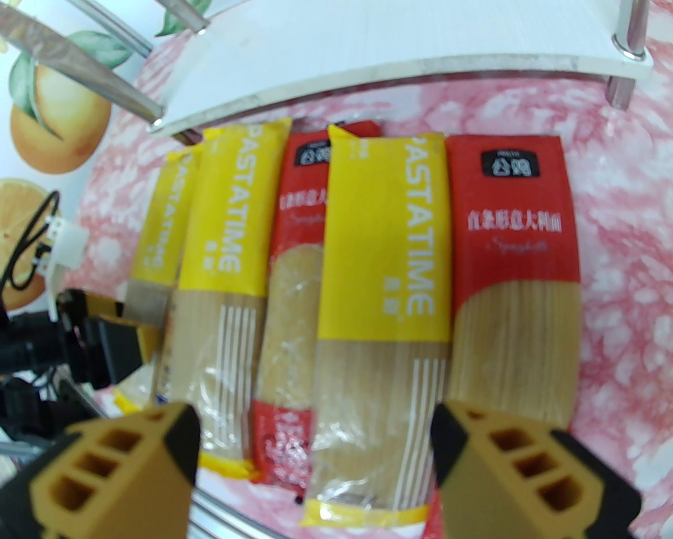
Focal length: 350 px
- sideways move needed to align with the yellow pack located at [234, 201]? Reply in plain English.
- From here, 6.5 cm to the left.
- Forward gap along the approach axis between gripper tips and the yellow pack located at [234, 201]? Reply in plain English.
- About 20.0 cm along the axis.
